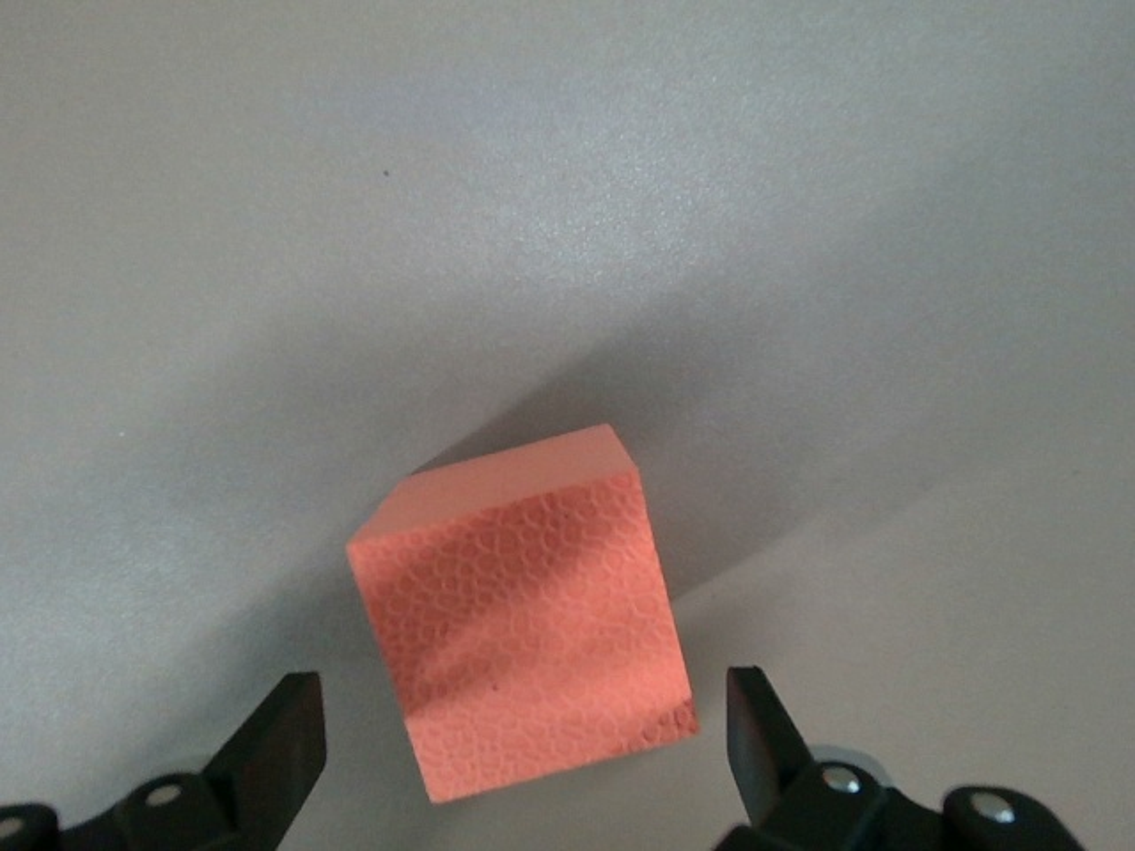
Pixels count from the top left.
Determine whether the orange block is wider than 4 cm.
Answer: Yep.
